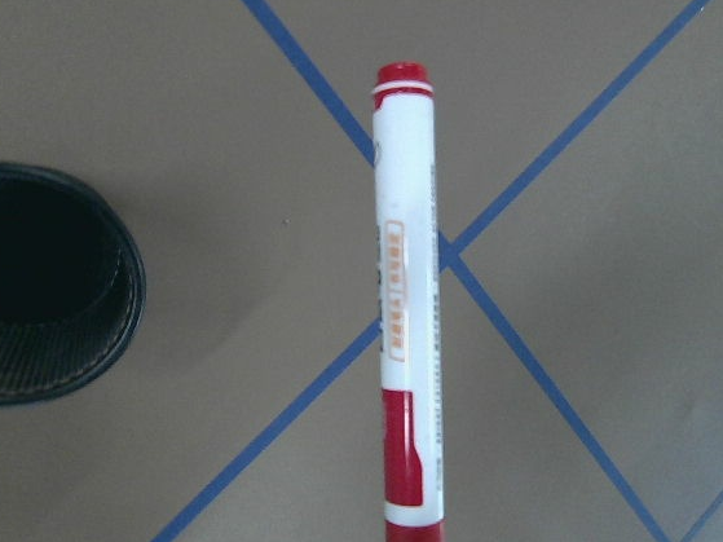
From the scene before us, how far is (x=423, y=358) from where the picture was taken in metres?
0.141

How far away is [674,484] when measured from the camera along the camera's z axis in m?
0.540

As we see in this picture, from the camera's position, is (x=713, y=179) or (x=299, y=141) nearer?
(x=299, y=141)

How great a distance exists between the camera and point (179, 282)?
340mm

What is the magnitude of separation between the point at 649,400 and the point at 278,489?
0.325 metres

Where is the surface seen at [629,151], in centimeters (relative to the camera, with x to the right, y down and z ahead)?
(20.0, -8.9, 44.6)

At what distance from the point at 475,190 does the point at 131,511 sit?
0.964 feet

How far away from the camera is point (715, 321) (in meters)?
0.519

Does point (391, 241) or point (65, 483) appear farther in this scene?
point (65, 483)

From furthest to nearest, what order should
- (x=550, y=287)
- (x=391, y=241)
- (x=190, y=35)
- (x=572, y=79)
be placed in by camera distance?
1. (x=550, y=287)
2. (x=572, y=79)
3. (x=190, y=35)
4. (x=391, y=241)

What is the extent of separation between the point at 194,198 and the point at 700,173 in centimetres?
39.3

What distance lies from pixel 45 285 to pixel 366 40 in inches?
8.74

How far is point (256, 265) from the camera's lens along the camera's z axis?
0.355 m

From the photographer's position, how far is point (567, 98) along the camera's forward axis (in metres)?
0.417

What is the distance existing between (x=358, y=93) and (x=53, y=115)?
0.164 m

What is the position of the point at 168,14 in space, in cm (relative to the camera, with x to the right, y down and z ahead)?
(-9.9, -13.1, 31.3)

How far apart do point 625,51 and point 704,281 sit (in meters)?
0.210

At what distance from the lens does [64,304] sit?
1.031 feet

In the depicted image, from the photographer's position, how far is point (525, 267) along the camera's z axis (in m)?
0.431

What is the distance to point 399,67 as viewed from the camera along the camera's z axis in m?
0.139

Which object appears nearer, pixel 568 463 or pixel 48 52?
pixel 48 52

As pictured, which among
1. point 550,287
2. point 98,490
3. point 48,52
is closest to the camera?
point 48,52

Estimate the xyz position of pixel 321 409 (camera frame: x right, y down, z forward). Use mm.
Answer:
(-26, 90, 389)
